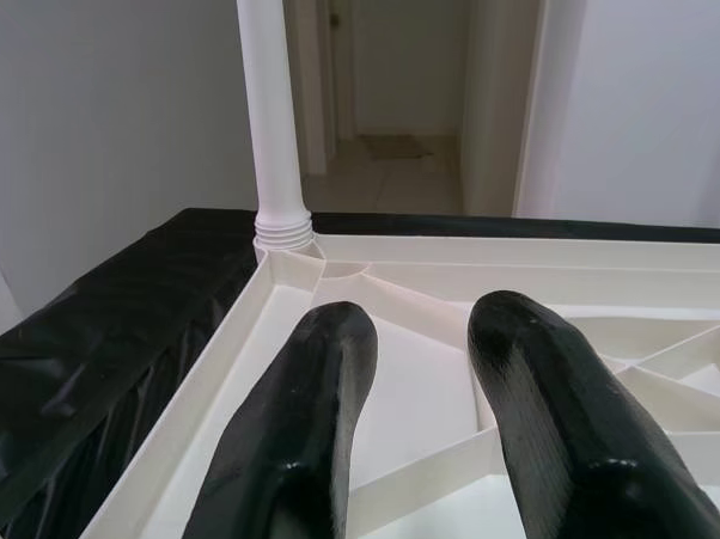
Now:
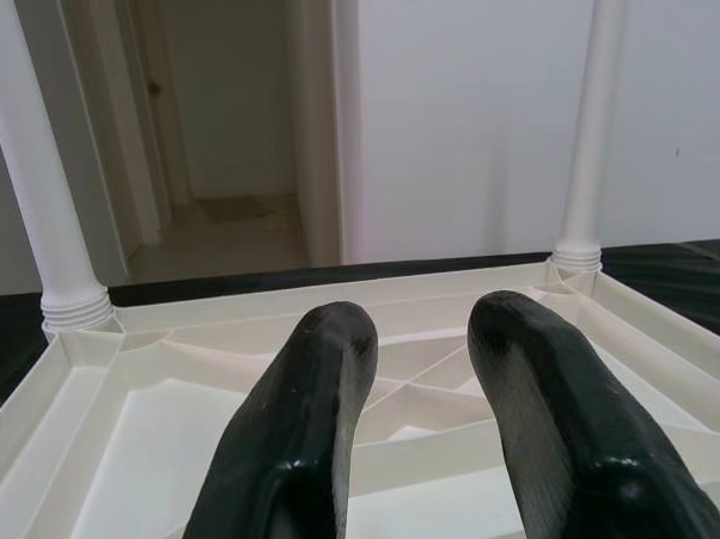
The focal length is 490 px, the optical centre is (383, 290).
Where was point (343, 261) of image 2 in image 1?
[517, 213]
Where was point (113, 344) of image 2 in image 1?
[315, 270]
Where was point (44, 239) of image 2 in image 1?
[266, 160]
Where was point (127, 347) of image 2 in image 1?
[328, 274]
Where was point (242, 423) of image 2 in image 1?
on the gripper
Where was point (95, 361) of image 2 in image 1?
[295, 282]
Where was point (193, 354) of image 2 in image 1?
[390, 291]
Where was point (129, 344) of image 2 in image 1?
[330, 272]
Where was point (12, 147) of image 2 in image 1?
[251, 66]
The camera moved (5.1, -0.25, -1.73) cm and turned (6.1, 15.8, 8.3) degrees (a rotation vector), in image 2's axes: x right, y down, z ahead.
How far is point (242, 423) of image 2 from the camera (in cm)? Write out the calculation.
Same point in image 1: it moves with the camera, so can't triangulate
Depth ≈ 6.6 cm
